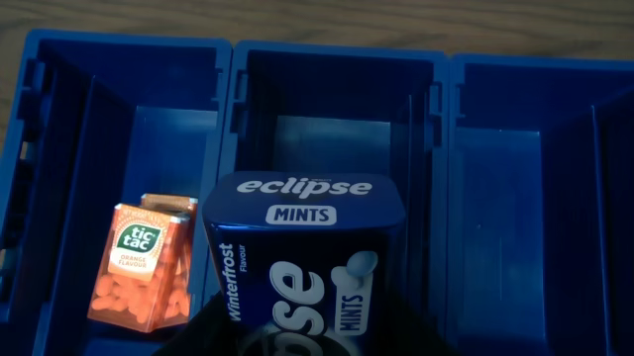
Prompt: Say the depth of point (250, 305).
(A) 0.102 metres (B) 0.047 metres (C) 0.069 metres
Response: (C)

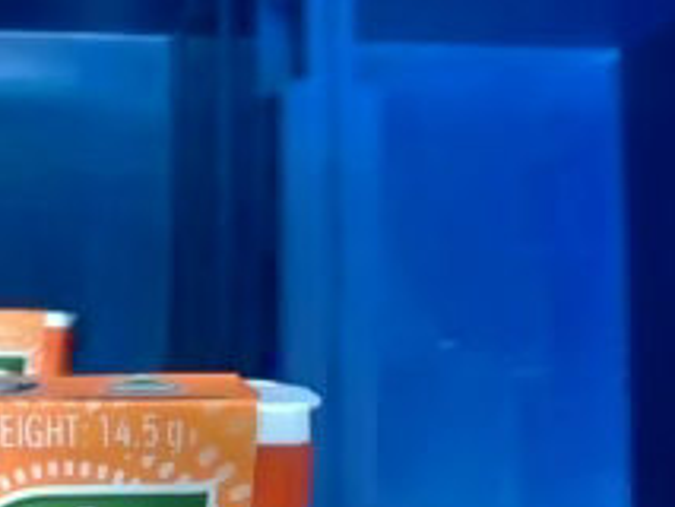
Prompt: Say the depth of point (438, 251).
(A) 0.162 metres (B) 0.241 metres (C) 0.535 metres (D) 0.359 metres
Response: (B)

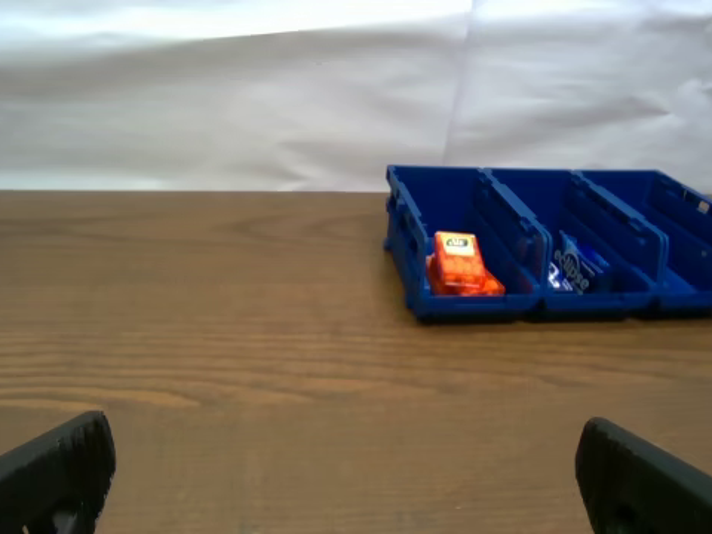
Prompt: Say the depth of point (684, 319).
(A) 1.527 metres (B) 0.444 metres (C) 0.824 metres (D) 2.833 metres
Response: (B)

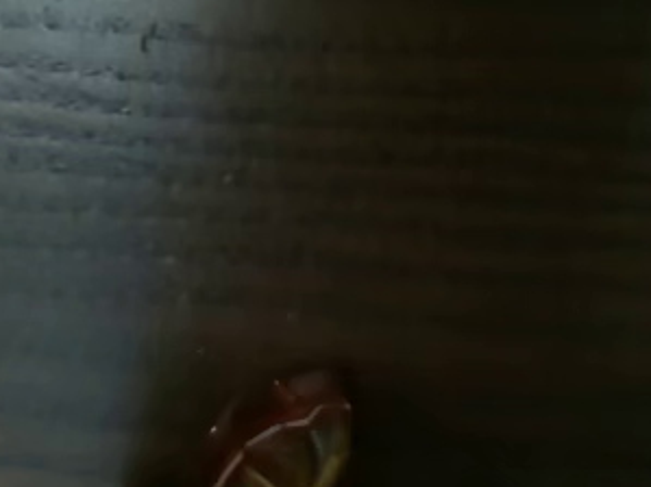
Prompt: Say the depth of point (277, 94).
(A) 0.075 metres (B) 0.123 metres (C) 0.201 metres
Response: (A)

